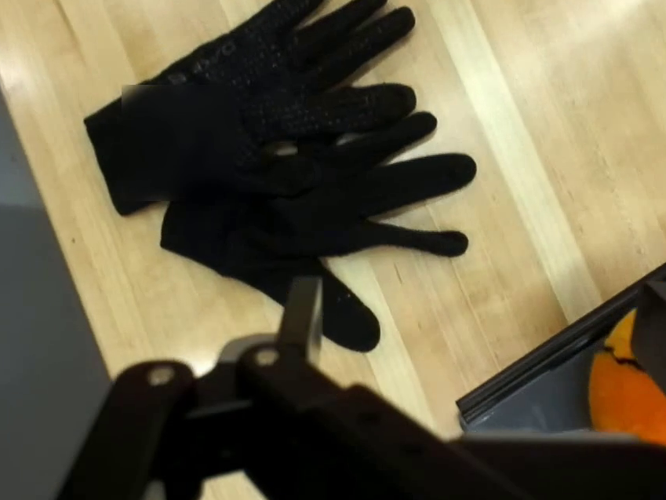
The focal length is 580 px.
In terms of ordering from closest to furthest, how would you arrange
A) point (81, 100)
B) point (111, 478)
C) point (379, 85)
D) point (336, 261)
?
point (111, 478), point (379, 85), point (336, 261), point (81, 100)

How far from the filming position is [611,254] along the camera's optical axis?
36.3 centimetres

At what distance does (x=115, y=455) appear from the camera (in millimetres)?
89

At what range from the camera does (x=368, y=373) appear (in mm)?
389

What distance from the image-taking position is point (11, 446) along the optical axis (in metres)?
1.493

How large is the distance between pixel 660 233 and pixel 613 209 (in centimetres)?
3.3

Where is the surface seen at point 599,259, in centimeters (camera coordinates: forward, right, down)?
(36.4, 17.4, 0.6)

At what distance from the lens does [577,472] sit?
0.280ft

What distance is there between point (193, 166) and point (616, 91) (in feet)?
0.918

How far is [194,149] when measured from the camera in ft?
1.255

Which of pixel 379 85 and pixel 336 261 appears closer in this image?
pixel 379 85

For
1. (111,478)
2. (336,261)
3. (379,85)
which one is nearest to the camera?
(111,478)

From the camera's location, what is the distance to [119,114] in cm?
40.0

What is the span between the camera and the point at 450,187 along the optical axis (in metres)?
0.361

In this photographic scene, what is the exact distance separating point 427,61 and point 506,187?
0.328 feet

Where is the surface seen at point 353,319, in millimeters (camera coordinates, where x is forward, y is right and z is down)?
(374, 14, 45)

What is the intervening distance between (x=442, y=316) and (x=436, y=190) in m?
0.085

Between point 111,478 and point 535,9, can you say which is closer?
point 111,478

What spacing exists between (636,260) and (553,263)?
53 millimetres

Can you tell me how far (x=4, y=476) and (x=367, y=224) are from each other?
1523 millimetres

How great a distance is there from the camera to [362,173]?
36.4 centimetres

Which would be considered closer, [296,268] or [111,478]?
[111,478]

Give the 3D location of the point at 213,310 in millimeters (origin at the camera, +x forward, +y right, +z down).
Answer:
(404, -81, 41)
